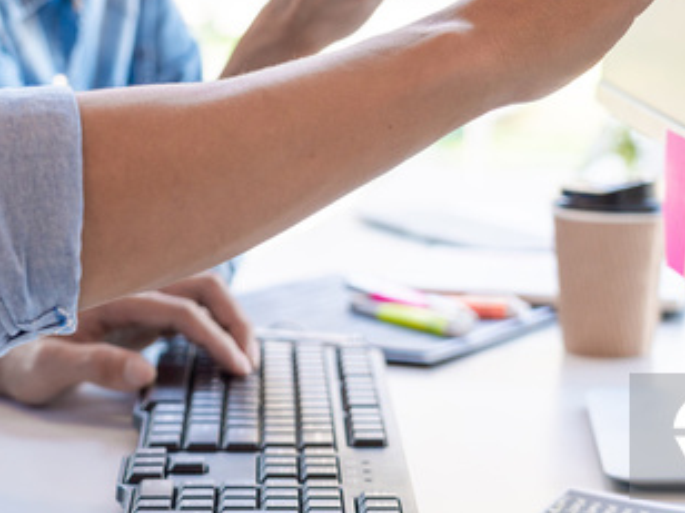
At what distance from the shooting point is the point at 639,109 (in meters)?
1.06

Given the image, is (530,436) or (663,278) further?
(663,278)

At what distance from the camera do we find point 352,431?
85 cm

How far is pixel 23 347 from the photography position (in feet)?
3.19

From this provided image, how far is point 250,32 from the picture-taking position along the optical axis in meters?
1.22

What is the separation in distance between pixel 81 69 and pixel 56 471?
906mm

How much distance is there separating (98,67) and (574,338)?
825 millimetres

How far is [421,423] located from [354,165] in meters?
0.35

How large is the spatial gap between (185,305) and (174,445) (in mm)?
207

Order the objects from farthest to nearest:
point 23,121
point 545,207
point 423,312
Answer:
point 545,207
point 423,312
point 23,121

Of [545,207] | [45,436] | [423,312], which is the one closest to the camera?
[45,436]

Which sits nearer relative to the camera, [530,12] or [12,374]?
[530,12]

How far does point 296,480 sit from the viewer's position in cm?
77

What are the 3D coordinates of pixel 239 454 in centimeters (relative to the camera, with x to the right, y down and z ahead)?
(-6, 11, 82)

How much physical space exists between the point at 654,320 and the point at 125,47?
857 mm

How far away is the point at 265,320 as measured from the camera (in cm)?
121

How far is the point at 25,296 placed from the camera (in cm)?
62

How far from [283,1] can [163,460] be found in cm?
53

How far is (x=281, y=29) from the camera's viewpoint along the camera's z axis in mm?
1206

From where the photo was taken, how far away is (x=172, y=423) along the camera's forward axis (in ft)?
2.82

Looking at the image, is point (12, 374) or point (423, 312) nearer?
point (12, 374)

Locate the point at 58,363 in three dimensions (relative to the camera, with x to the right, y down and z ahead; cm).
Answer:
(-18, 7, 96)

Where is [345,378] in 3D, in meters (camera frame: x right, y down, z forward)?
(0.00, 0.08, 0.97)
